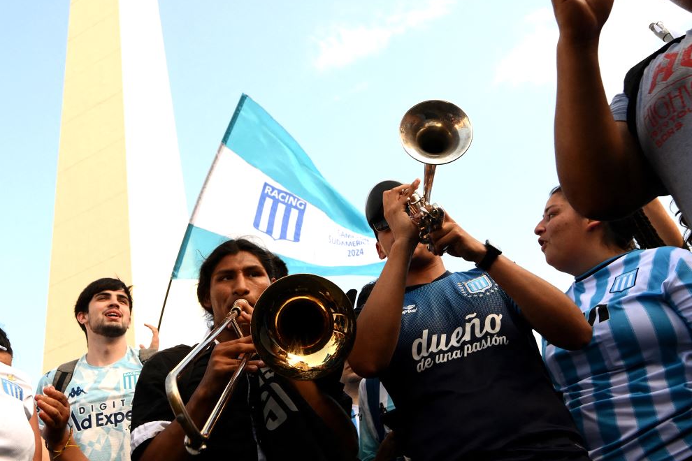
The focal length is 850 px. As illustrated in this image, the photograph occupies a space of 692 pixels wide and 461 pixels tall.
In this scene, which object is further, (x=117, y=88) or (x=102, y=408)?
(x=117, y=88)

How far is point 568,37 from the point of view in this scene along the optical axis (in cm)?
205

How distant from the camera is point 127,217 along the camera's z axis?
396 inches

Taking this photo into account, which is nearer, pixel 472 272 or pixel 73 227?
pixel 472 272

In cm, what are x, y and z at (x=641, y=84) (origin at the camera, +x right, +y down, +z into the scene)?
(71, -36, 206)

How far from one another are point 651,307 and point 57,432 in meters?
2.10

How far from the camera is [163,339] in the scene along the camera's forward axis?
7.80 metres

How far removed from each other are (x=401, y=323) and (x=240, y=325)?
0.58 meters

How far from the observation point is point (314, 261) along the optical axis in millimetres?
8121

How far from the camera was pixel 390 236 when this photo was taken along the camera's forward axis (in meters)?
3.38

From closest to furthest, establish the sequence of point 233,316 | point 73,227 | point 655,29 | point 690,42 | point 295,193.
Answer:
1. point 690,42
2. point 233,316
3. point 655,29
4. point 295,193
5. point 73,227

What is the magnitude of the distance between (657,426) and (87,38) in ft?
35.9

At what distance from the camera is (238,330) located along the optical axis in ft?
9.87

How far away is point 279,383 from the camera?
2.91 m

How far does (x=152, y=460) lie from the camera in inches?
110

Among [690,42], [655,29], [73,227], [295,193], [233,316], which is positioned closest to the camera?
[690,42]

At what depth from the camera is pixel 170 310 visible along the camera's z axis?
7.71 metres

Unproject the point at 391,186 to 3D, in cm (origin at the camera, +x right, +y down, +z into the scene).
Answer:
(19, -18, 356)

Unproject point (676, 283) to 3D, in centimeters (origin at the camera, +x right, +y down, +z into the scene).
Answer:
(117, 18, 304)

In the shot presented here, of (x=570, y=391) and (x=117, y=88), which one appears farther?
(x=117, y=88)

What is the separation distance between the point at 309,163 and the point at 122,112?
367cm

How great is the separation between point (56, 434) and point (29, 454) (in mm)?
124

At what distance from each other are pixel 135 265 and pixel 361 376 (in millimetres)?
7245
